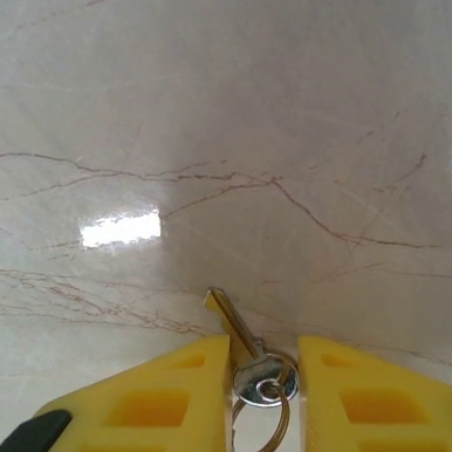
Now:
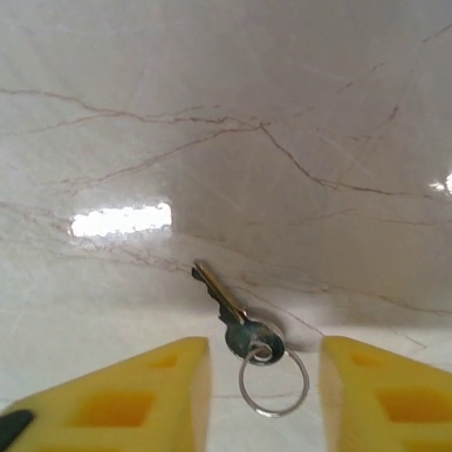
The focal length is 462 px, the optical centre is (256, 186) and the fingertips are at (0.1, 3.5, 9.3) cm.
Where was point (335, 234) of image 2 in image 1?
[360, 291]
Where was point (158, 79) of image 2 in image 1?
[157, 135]
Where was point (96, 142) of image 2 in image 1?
[93, 203]
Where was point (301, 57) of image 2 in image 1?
[315, 106]
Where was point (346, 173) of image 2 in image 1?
[369, 227]
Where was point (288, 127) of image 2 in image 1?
[304, 180]
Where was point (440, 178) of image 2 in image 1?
out of view
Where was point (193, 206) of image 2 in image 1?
[203, 266]
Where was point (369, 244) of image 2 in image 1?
[397, 299]
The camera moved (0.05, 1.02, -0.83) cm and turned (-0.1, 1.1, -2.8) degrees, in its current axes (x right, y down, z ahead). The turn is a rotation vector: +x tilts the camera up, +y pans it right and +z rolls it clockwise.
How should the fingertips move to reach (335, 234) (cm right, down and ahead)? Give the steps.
Same point in image 1: (360, 291)
Lens distortion: small
With the camera's turn undone = (360, 291) rotated by (0.1, -1.1, 2.8) degrees = (345, 294)
Parallax in y = 294 − 234 = 60 px
Pixels from centre = 294 − 186 = 108 px
Depth = (focal length × move down − pixels from centre × move ahead) / parallax = (462 × 1.02 − 108 × (-0.83)) / 60 = (471.24 − (-89.64)) / 60 = 560.88 / 60 = 9.3 cm
Right of the camera = (x − centre x) × depth / focal length = (335 − 256) × 9.3 / 462 = 1.6 cm
Down from the camera = (y − centre y) × depth / focal length = (234 − 186) × 9.3 / 462 = 1.0 cm
From the fingertips = (right, down, depth) − fingertips = (1.6, 1.0, 9.3) − (0.1, 3.5, 9.3) = (1.5, -2.5, 0.0) cm
Would the fingertips close on that exact spot? no
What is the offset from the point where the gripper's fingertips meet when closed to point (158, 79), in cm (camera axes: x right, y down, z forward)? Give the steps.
Same point in image 1: (157, 135)
Lens distortion: small
With the camera's turn undone = (157, 135) rotated by (0.1, -1.1, 2.8) degrees = (150, 129)
Parallax in y = 129 − 79 = 50 px
Pixels from centre = 129 − 186 = -57 px
Depth = (focal length × move down − pixels from centre × move ahead) / parallax = (462 × 1.02 − (-57) × (-0.83)) / 50 = (471.24 − 47.31) / 50 = 423.93 / 50 = 8.5 cm
Right of the camera = (x − centre x) × depth / focal length = (158 − 256) × 8.5 / 462 = -1.8 cm
Down from the camera = (y − centre y) × depth / focal length = (79 − 186) × 8.5 / 462 = -2.0 cm
From the fingertips = (right, down, depth) − fingertips = (-1.8, -2.0, 8.5) − (0.1, 3.5, 9.3) = (-1.9, -5.5, -0.8) cm
Would the fingertips close on that exact spot? no
